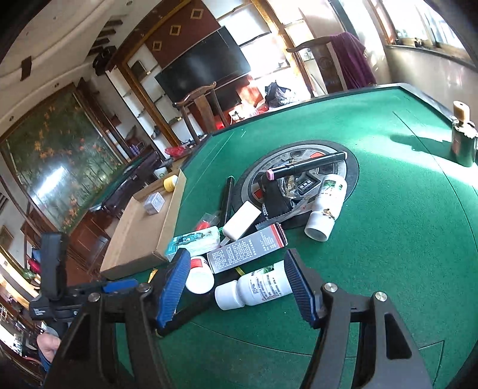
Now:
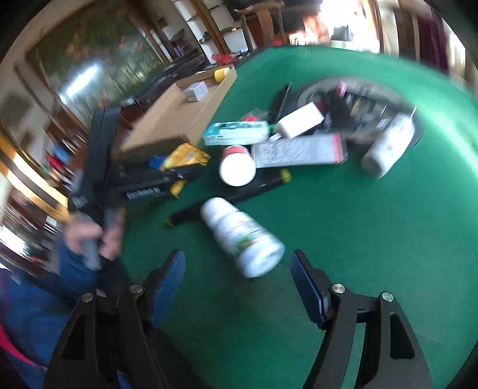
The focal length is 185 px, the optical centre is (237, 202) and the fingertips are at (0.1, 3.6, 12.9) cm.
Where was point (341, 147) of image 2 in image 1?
[280, 234]
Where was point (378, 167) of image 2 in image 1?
[320, 232]
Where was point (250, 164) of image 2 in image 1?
[208, 274]
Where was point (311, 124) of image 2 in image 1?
[250, 222]
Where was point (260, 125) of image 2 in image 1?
[211, 232]
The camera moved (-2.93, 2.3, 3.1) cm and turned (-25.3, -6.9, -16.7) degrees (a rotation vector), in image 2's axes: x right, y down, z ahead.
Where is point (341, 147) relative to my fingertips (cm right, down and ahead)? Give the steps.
Same point in image 1: (280, 234)
Lens distortion: too large to triangulate
Estimated depth ≈ 15.9 cm
Right of the camera ≈ 10.6 cm
Down from the camera ≈ -5.6 cm
Offset = (right, down, depth) - fingertips = (10.6, -5.6, 15.9) - (0.1, 3.6, 12.9) = (10.5, -9.2, 3.0) cm
Between the fingers? no
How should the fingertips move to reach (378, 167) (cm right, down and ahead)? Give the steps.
Same point in image 1: (320, 232)
Lens distortion: too large to triangulate
Estimated depth ≈ 13.6 cm
Right of the camera ≈ 13.6 cm
Down from the camera ≈ -3.4 cm
Offset = (right, down, depth) - fingertips = (13.6, -3.4, 13.6) - (0.1, 3.6, 12.9) = (13.5, -7.0, 0.7) cm
Between the fingers? no
